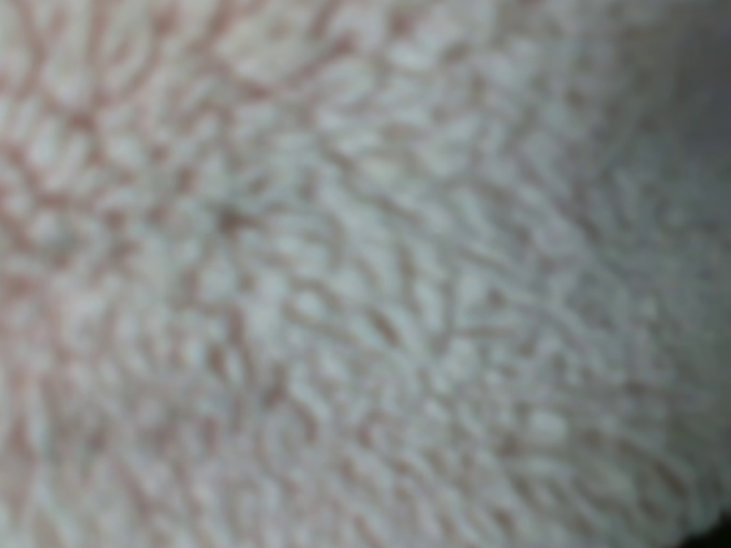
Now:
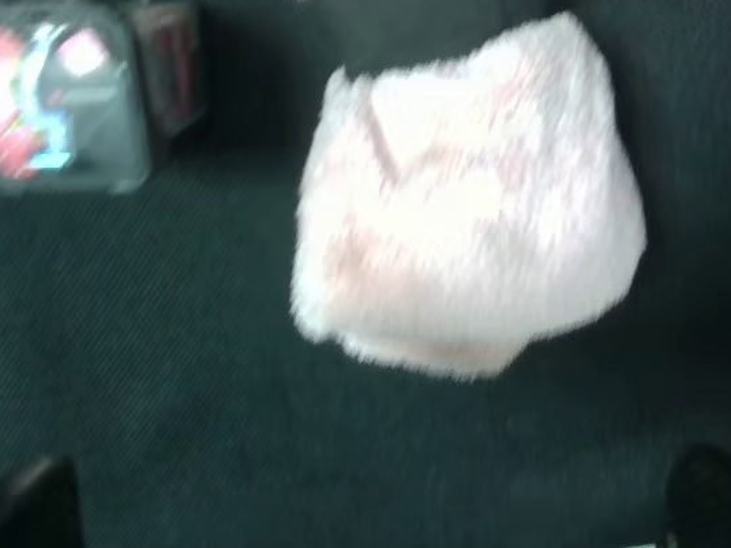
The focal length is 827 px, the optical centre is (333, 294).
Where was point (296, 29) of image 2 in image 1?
out of view
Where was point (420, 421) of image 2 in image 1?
out of view
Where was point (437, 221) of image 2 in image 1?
out of view
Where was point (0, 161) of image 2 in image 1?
out of view
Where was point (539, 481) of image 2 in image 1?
out of view
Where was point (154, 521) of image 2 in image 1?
out of view
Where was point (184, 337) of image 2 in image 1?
out of view
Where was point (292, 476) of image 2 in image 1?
out of view
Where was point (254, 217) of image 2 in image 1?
out of view
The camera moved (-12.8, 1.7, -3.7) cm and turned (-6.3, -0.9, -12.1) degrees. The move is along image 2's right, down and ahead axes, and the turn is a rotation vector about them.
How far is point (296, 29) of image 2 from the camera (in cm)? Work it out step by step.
In image 1: out of view, so can't triangulate
Depth: about 26.6 cm
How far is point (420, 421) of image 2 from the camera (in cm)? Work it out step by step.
In image 1: out of view, so can't triangulate
Depth: about 31.5 cm
